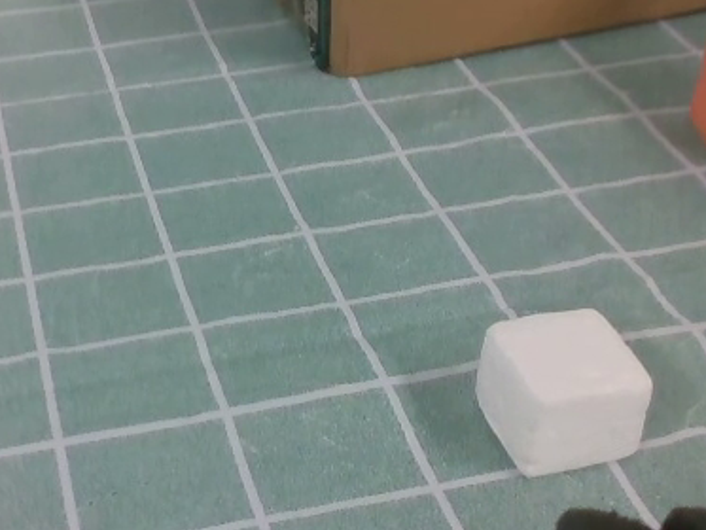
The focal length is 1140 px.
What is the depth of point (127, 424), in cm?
34.4
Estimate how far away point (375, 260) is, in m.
0.399
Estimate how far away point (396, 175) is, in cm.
43.7
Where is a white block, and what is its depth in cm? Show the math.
Location: (563, 388)
Edges: (481, 406), (648, 373)
Apparent span = sqrt((648 - 481)**2 + (406 - 373)**2) = 170 px
Physical span ~ 4.6 cm
Depth = focal length * physical span / apparent span = 1140 * 4.6 / 170 = 30.8 cm
